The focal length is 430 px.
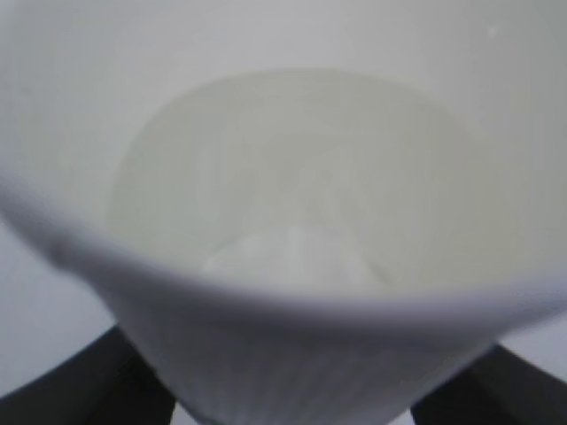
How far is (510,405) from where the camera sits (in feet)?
0.211

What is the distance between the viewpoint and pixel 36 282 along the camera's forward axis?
0.235 metres

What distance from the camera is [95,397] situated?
68mm

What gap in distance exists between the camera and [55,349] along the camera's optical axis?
0.208 m

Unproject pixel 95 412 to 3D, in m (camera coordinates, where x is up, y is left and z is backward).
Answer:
(-0.031, 0.027, -0.064)

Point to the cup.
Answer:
[292, 177]

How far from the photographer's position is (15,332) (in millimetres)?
212

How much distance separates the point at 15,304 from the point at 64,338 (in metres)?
0.037

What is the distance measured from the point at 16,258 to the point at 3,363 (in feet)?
0.217

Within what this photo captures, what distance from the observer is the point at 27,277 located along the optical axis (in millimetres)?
237

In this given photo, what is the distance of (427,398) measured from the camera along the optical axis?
0.092 metres

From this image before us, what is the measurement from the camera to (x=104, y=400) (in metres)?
0.068

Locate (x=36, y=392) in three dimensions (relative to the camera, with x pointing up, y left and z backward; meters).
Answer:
(-0.031, 0.040, -0.070)
